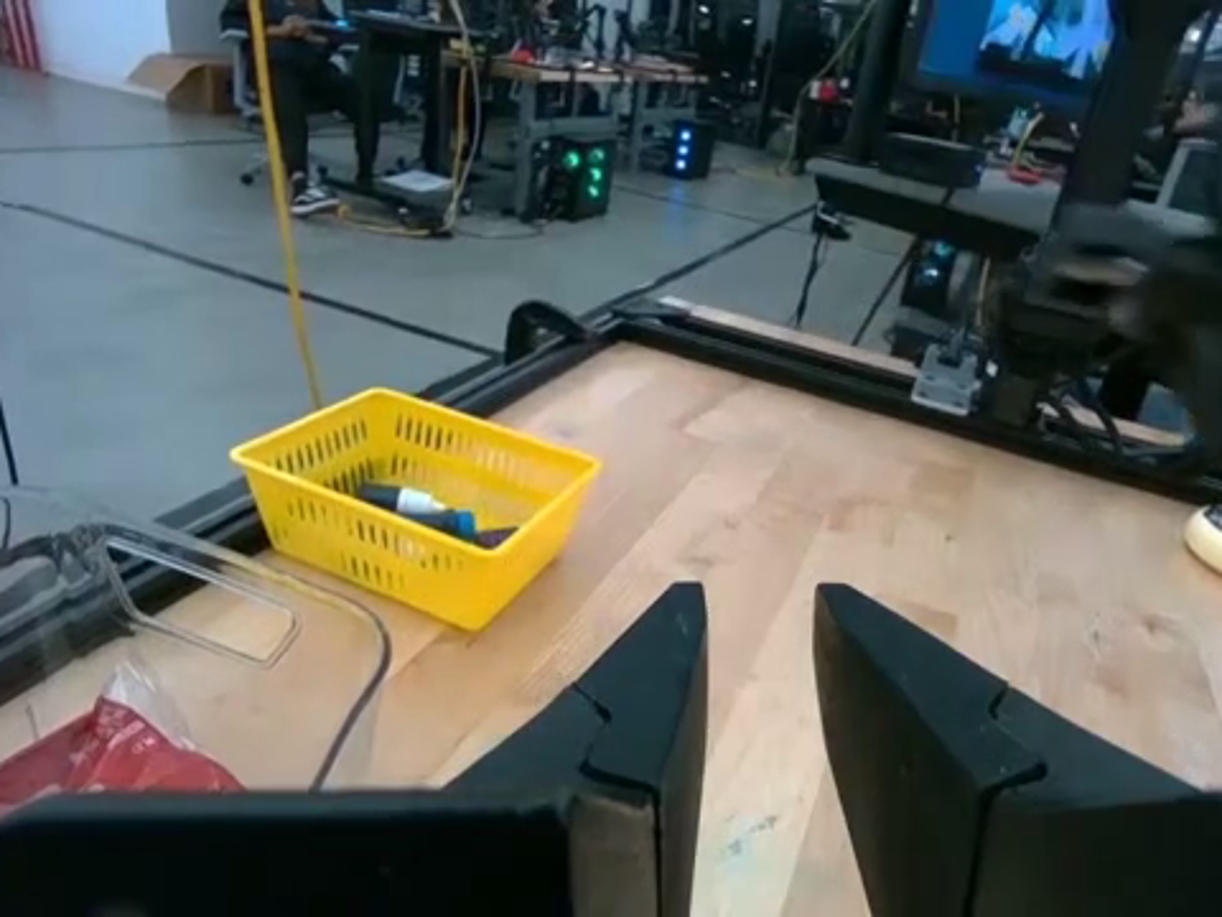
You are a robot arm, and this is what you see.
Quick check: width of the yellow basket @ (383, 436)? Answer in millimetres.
That'd be about 159 millimetres.
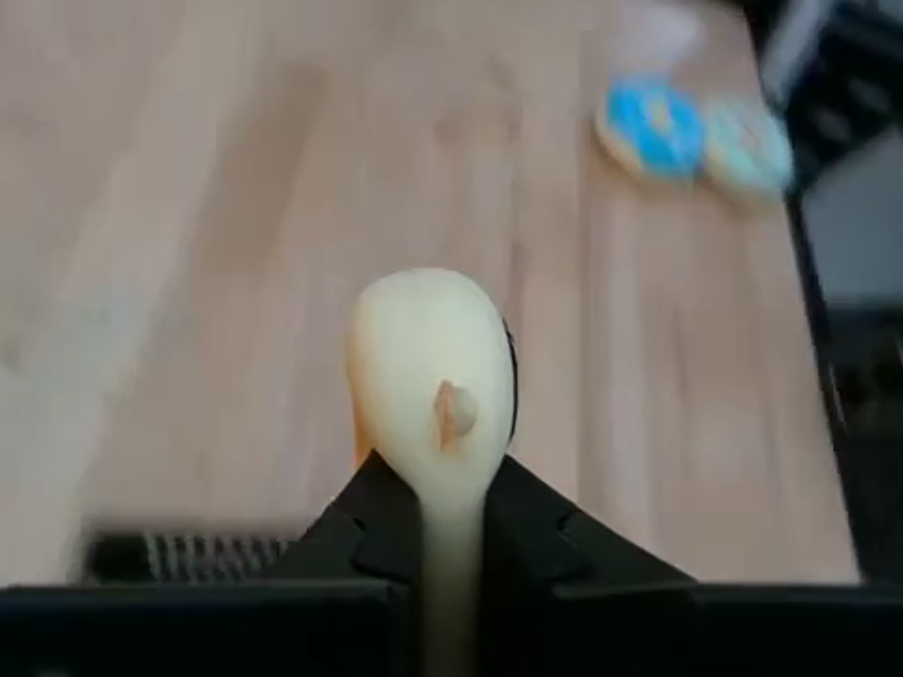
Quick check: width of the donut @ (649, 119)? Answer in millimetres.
That'd be about 80 millimetres.
